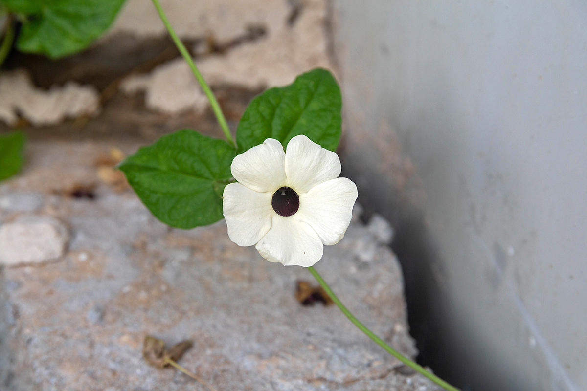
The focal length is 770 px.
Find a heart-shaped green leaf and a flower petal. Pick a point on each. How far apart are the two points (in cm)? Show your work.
Heart-shaped green leaf: pixel (181, 177), depth ≈ 26.0 cm
Flower petal: pixel (290, 243), depth ≈ 22.7 cm
Difference in the image plane ≈ 4.2 cm
Depth difference = 26.0 - 22.7 = 3.3 cm
Total distance = √(difference in the image plane² + depth difference²) = √(4.2² + 3.3²) = 5.3 cm
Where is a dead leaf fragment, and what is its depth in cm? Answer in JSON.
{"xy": [161, 353], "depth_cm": 27.3}
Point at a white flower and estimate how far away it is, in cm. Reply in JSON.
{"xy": [288, 200], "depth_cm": 22.9}
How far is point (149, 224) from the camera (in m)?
0.334
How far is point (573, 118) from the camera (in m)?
0.225
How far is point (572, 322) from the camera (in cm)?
23.6
